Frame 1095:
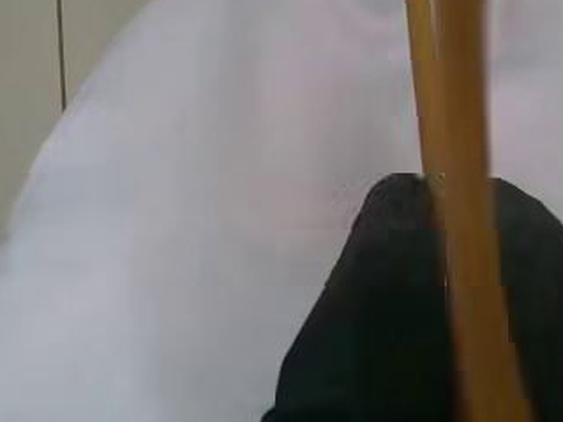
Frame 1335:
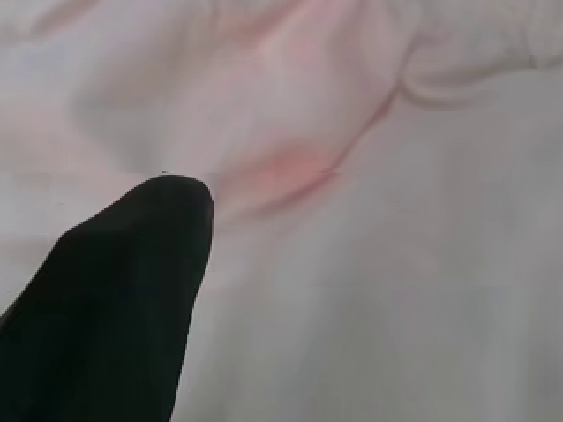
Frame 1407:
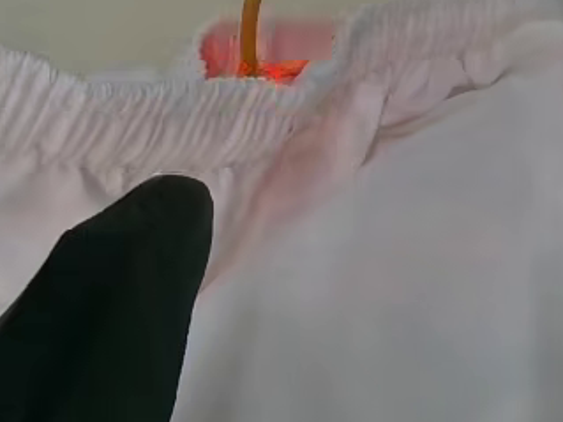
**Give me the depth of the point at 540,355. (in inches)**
7.0 inches

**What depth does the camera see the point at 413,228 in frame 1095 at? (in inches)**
2.9 inches

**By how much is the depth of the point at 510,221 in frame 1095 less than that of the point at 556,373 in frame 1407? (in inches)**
4.1 inches

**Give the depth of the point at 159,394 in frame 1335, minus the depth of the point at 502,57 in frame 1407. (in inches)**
-5.7 inches

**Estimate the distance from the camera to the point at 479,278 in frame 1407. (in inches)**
7.6 inches

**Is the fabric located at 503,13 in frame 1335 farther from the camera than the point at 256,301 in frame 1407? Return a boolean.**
true

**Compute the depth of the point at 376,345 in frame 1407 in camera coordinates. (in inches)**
7.5 inches

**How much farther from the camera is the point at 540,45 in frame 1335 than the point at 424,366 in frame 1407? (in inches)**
1.9 inches

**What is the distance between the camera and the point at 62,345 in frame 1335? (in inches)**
2.6 inches

